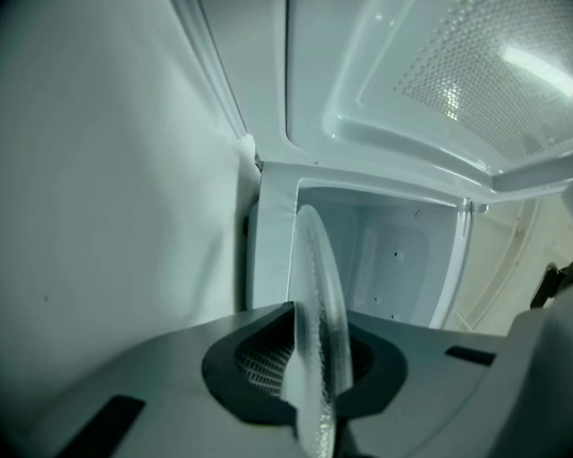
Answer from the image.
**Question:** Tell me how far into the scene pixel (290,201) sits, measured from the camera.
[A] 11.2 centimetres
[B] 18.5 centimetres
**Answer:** A

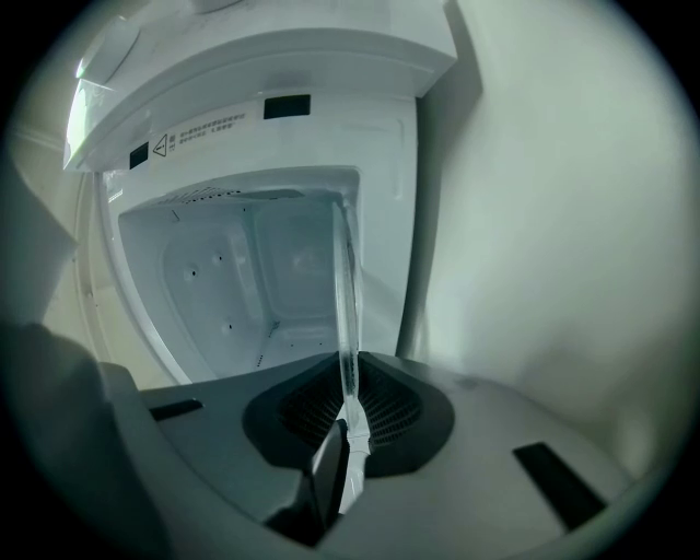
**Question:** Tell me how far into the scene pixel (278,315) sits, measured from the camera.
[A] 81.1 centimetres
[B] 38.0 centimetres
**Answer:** B

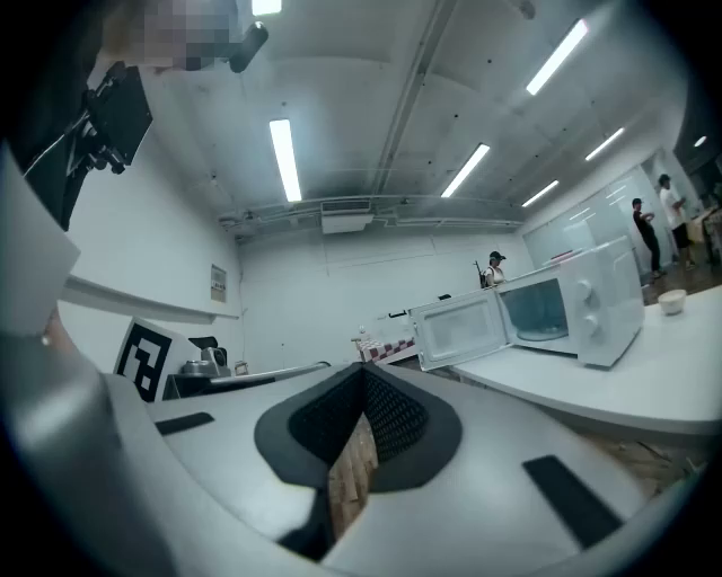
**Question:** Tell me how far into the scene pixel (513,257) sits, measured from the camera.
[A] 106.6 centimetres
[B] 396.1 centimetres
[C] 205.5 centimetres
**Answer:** B

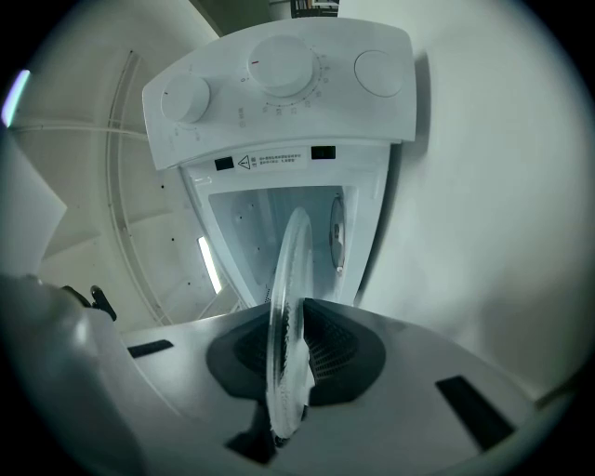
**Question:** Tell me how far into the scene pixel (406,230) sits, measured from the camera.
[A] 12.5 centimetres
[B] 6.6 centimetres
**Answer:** A

